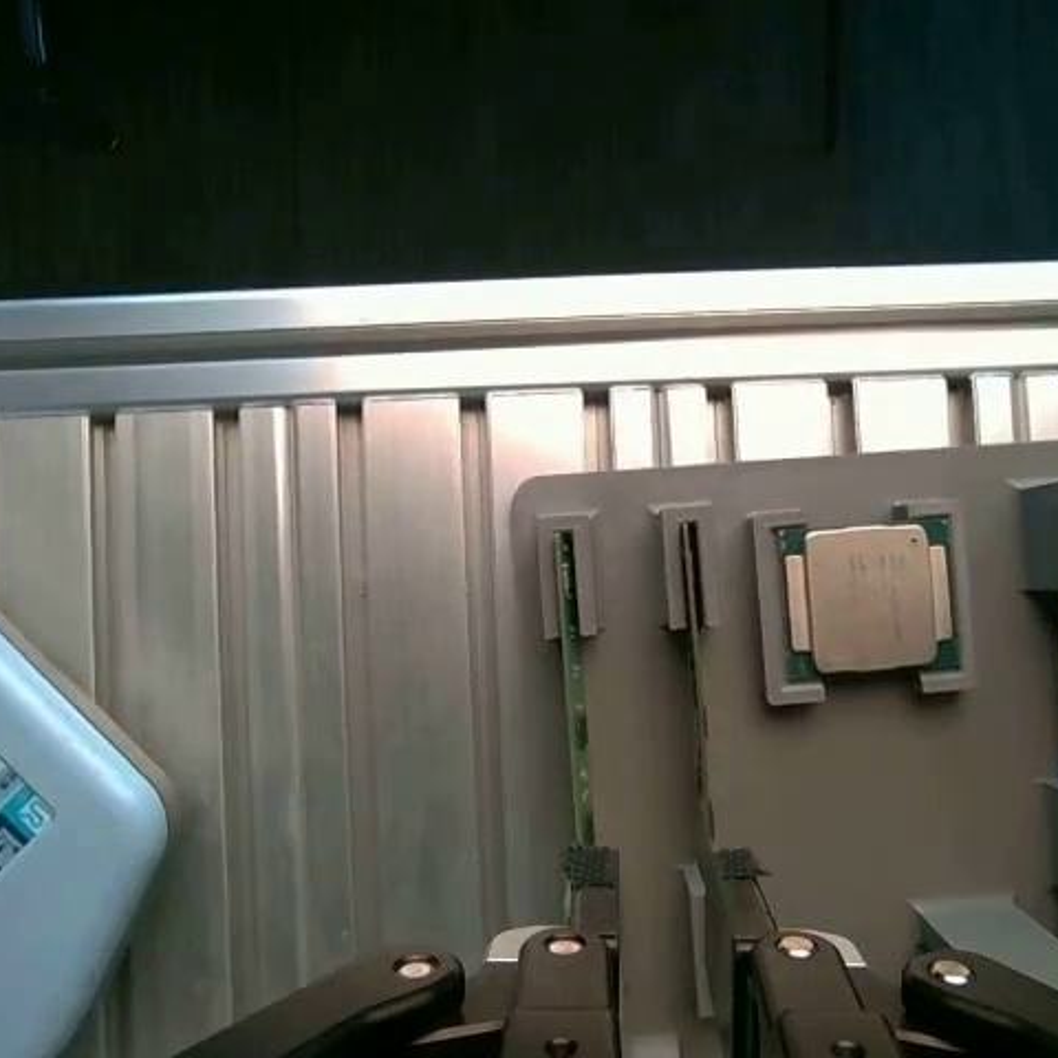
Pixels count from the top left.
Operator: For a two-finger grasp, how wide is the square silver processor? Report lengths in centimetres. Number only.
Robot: 3.8
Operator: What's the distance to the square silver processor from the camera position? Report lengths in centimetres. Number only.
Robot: 26.0
